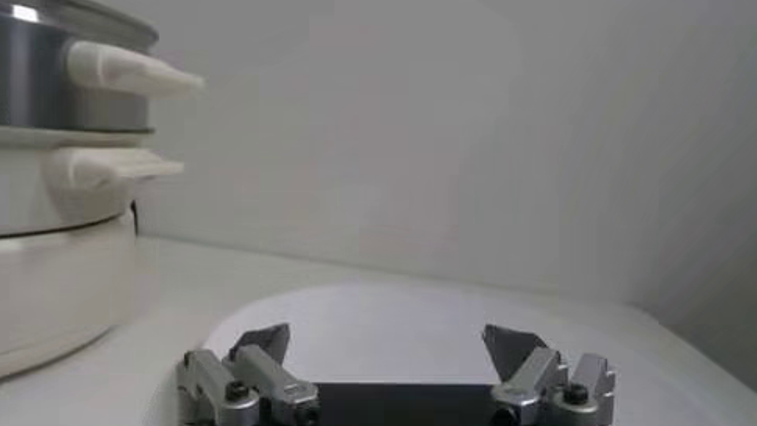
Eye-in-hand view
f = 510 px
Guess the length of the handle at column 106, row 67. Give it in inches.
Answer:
3.2 inches
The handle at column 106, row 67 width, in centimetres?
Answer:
2.3 centimetres
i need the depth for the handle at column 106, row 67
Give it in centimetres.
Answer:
28.3 centimetres
